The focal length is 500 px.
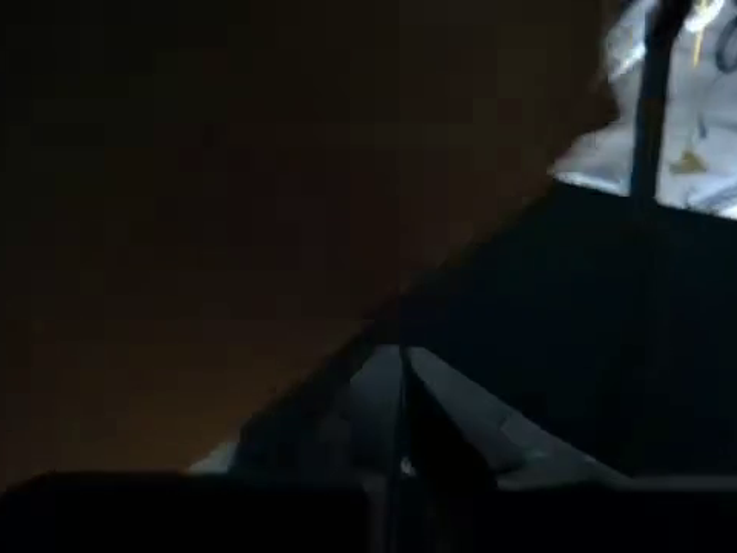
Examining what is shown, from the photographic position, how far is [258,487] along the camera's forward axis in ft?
0.111

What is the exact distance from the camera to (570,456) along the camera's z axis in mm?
61

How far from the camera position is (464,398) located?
0.079 metres

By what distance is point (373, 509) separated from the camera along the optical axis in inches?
1.34

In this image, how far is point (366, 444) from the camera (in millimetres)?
64

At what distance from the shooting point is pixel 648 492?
34mm

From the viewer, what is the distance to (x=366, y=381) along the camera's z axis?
0.084m

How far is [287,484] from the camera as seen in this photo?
34 mm
